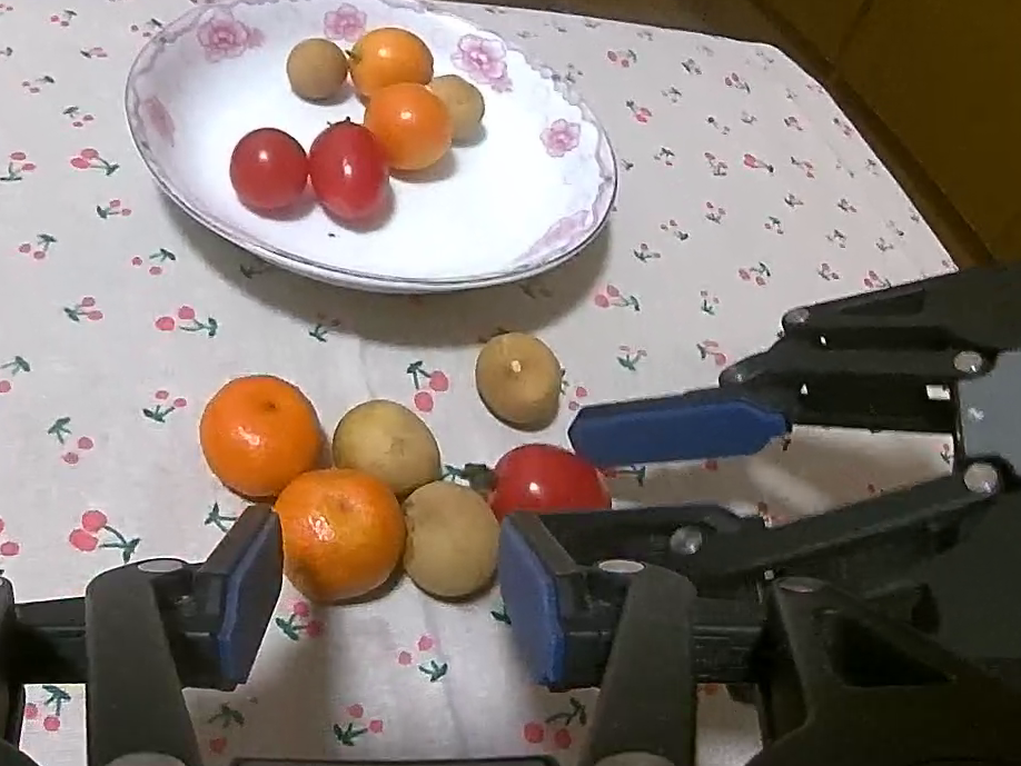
Operator: If this photo were flipped left-to-right, would the lone longan be to the left or right of the mandarin at (338, 533)?
(A) left (B) right
Robot: A
Operator: Scanning the image from left to right, is the mandarin at (338, 533) passed before the red tomato at (548, 481)?
(A) no (B) yes
Robot: B
Operator: With y measured downward from the top of the image, whose center has the lower y number, the lone longan or the mandarin at (338, 533)?
(A) the lone longan (B) the mandarin
Robot: A
